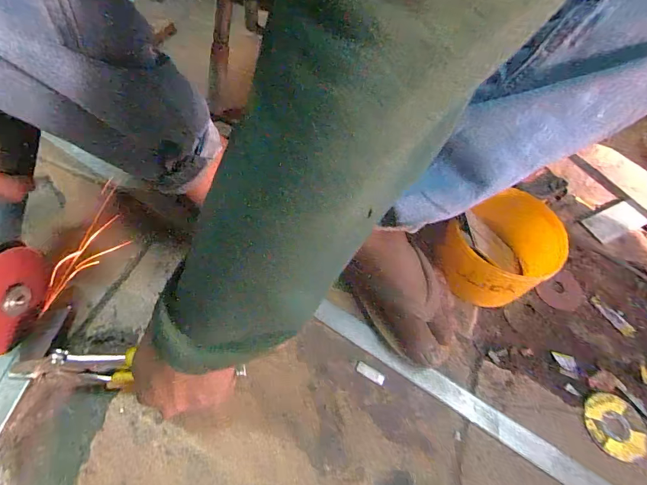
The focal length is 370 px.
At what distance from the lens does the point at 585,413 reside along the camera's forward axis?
376mm

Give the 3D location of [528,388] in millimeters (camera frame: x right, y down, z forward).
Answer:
(207, 145, 389)

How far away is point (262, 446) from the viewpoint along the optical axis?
35.7 centimetres

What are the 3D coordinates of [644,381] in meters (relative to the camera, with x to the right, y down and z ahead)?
(0.328, 0.139, 0.395)

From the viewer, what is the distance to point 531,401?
0.381m

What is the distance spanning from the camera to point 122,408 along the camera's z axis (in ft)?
1.189

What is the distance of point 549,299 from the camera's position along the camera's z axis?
17.41 inches

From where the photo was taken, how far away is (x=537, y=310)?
1.454 ft

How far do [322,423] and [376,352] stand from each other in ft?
0.279

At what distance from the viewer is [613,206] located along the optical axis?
0.507 m

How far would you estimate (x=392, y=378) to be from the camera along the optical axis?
383mm

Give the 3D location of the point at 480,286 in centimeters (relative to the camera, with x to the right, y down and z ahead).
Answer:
(16.5, 4.4, 39.7)

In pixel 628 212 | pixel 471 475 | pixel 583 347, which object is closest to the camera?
pixel 471 475

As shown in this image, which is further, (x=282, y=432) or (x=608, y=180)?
(x=608, y=180)

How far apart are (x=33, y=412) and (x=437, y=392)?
15.35 inches

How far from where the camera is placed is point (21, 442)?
353 mm

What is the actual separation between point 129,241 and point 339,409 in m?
0.305

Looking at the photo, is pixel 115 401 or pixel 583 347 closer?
pixel 115 401

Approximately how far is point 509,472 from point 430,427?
0.074 metres

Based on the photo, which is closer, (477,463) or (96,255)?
(477,463)

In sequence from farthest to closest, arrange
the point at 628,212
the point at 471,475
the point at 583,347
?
1. the point at 628,212
2. the point at 583,347
3. the point at 471,475

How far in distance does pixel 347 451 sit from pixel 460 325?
171mm

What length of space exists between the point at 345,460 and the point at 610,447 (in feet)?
0.799
